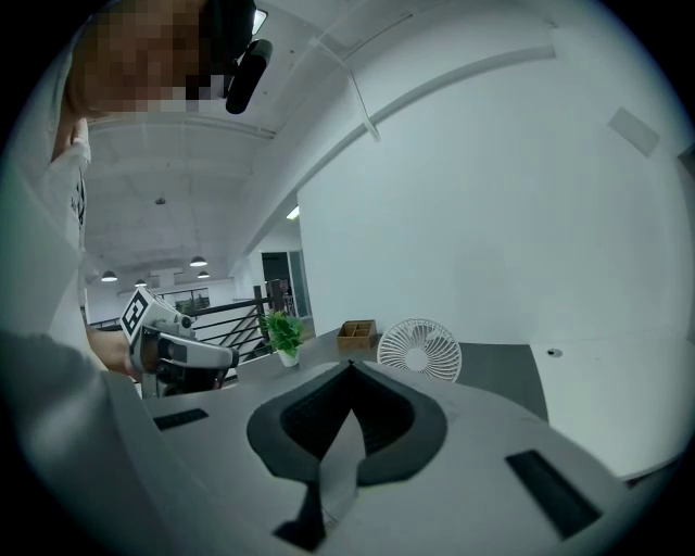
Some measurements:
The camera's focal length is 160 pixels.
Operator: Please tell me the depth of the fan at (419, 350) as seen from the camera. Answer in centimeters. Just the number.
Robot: 26.0
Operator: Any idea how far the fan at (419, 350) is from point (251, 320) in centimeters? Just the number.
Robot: 387.3
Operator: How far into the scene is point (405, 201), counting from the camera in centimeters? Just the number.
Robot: 81.1
